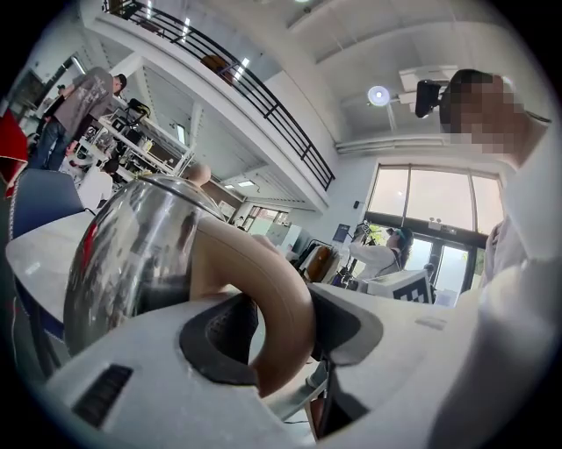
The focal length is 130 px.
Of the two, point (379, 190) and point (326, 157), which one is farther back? Point (326, 157)
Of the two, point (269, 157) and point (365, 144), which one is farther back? Point (365, 144)
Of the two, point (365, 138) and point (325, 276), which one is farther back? Point (365, 138)
